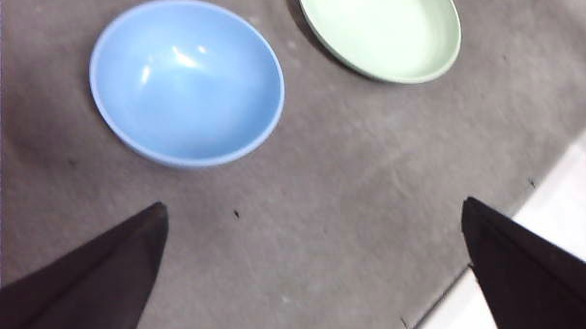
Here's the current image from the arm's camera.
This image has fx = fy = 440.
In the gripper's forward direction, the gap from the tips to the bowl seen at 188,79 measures 0.248 m.
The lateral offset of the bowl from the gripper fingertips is 0.109 m to the left.
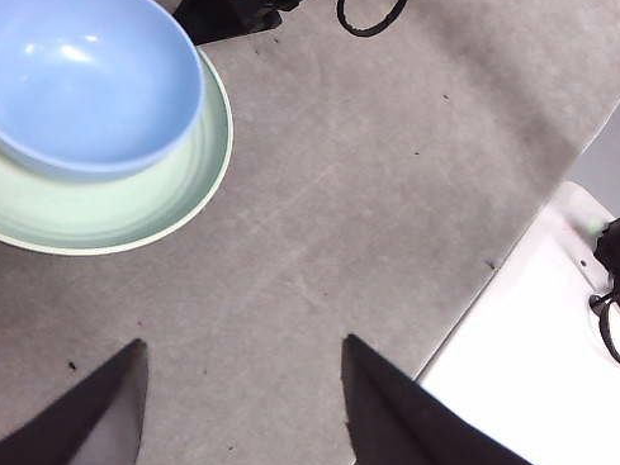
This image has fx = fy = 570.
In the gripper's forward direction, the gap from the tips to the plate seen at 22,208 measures 0.207 m.
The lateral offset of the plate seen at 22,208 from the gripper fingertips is 0.130 m to the left.
